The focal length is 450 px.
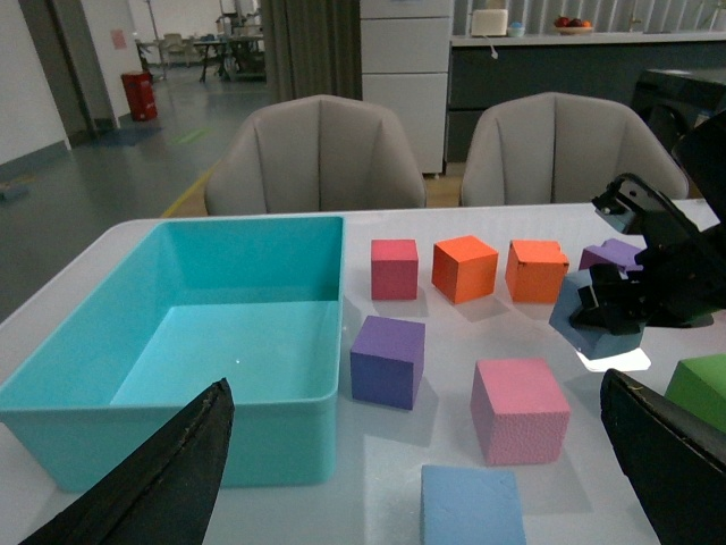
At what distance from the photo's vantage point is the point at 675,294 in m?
0.33

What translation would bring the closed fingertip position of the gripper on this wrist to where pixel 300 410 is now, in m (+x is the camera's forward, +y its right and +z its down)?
(0.198, -0.050, 0.066)

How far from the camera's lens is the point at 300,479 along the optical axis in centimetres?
35.1

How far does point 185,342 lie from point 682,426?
20.29 inches

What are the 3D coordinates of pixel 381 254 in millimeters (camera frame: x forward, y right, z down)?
(565, 24, -30)

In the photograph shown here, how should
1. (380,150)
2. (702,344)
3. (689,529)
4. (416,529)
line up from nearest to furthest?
1. (689,529)
2. (416,529)
3. (702,344)
4. (380,150)

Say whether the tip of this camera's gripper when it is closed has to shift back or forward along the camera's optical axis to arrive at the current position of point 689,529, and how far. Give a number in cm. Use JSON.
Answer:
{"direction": "back", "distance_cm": 2.5}

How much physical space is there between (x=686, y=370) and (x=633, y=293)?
8.1 cm

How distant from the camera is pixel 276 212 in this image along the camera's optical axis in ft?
3.44

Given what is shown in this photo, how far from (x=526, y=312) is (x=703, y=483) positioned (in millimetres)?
509

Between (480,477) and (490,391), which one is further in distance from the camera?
(490,391)

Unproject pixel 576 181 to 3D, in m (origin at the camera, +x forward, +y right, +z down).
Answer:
(1.021, 0.486, -0.222)

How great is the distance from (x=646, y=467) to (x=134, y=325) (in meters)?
0.50

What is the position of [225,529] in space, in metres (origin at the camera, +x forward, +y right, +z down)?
(0.331, -0.101, 0.185)

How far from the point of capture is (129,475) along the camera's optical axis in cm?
7.1

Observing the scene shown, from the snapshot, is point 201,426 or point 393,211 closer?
point 201,426

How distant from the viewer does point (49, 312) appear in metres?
0.58

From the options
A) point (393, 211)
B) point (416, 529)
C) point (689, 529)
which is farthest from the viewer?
point (393, 211)

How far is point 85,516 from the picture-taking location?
0.06m

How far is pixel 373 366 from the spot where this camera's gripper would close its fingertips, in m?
0.31

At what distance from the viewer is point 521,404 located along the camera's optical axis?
0.34 metres

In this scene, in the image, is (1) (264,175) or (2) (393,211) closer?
(2) (393,211)

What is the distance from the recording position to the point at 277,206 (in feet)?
3.43

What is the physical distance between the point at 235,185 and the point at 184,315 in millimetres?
480

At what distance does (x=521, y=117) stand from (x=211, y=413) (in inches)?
42.24

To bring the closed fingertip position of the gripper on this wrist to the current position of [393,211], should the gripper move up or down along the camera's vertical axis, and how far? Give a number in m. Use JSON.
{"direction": "up", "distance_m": 0.148}

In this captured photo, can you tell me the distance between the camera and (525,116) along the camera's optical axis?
1013 millimetres
